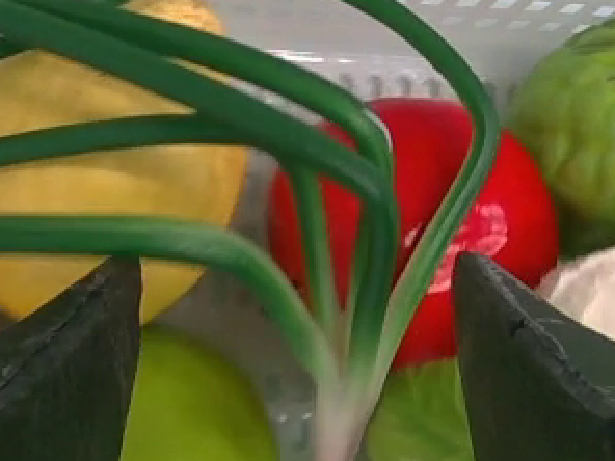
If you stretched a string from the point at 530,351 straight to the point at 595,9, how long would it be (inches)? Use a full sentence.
The actual distance between the point at 530,351 and the point at 595,9 is close to 6.2in.
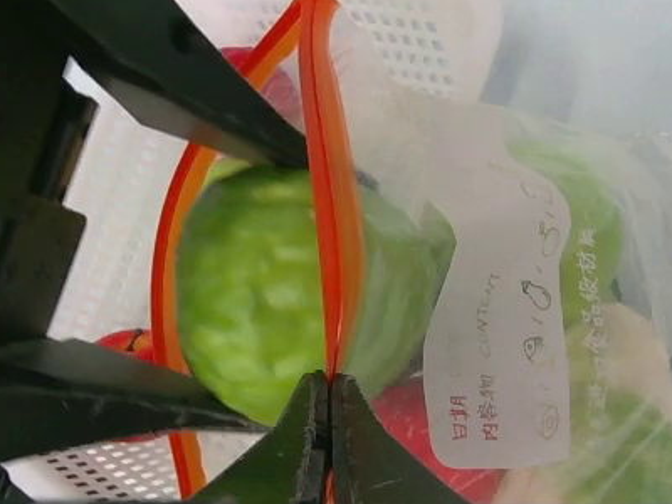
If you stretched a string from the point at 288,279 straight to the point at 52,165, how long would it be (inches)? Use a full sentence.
The actual distance between the point at 288,279 and the point at 52,165 is close to 2.6in.
